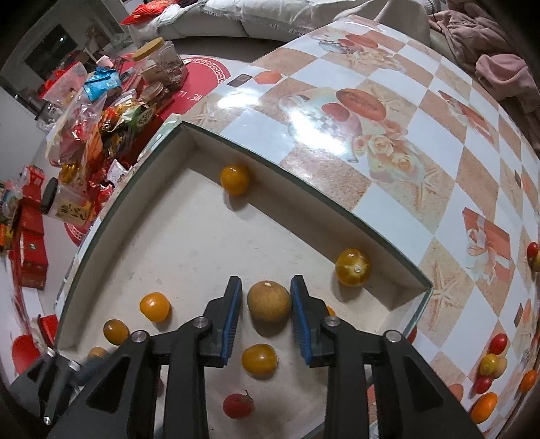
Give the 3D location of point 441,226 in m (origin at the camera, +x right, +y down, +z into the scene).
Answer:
(0.141, -0.003, 0.121)

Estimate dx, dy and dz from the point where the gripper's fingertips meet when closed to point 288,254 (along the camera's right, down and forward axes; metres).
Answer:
(0.015, -0.021, 0.007)

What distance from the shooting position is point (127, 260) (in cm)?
15.4

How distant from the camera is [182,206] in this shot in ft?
0.518

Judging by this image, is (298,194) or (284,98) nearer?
(298,194)

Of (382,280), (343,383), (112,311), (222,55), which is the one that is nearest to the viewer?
(343,383)

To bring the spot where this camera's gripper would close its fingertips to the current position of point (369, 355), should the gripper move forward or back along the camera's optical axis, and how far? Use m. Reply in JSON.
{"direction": "back", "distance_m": 0.067}

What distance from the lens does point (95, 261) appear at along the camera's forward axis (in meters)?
0.138

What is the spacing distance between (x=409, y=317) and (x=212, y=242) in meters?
0.139

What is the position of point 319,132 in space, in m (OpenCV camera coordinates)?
(0.046, -0.083, 0.157)

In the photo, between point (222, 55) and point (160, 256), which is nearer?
point (160, 256)

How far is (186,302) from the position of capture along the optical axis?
0.448 ft

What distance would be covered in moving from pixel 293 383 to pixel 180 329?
9.3 centimetres

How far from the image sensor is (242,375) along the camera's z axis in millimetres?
118

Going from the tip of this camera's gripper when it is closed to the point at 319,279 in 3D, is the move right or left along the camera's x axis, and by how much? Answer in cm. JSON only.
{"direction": "right", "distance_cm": 3.4}

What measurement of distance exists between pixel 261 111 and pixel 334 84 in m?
0.087

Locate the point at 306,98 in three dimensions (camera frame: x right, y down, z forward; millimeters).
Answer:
(40, -127, 169)

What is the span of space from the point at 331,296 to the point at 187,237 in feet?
0.363

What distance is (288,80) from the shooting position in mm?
180

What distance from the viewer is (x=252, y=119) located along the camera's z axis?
0.172 meters

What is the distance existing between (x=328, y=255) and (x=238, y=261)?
0.197 ft

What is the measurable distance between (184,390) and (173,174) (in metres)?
0.169

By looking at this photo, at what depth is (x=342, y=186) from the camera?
0.144 m

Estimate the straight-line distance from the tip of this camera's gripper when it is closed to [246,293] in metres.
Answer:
0.015

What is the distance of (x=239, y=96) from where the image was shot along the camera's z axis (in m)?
0.184

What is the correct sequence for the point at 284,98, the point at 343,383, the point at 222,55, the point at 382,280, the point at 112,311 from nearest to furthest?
the point at 343,383
the point at 382,280
the point at 112,311
the point at 284,98
the point at 222,55

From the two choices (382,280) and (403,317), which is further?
(382,280)
